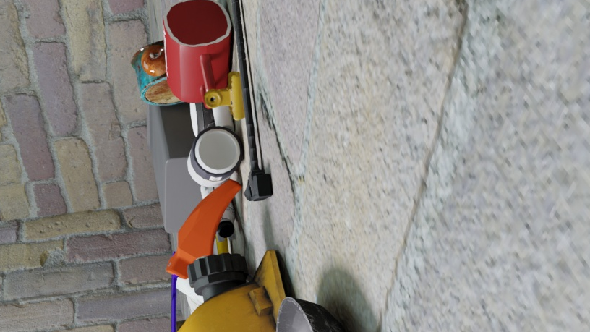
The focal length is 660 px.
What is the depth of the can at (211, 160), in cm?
87.4
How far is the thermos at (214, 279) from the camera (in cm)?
94.8
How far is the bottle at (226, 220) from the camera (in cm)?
97.4
